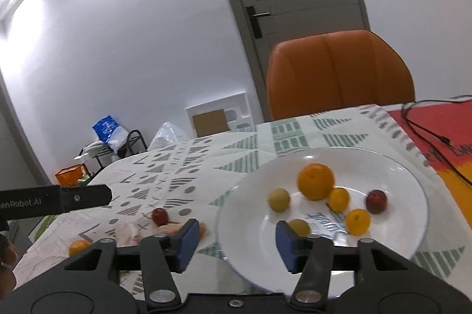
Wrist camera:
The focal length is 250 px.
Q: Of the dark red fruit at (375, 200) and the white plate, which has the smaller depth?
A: dark red fruit
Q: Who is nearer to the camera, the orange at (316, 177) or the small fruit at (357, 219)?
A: small fruit
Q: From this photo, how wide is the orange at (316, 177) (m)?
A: 0.041
